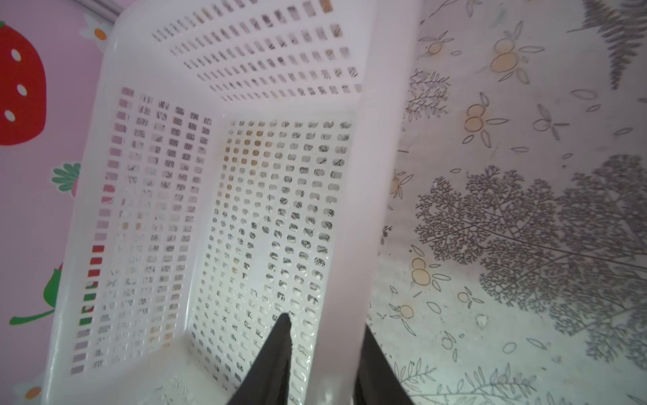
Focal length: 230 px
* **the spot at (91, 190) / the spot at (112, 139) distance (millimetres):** 41
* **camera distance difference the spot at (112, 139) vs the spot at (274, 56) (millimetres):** 28
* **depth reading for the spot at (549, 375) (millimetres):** 115
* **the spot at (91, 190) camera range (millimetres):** 176
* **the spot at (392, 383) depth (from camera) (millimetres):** 60
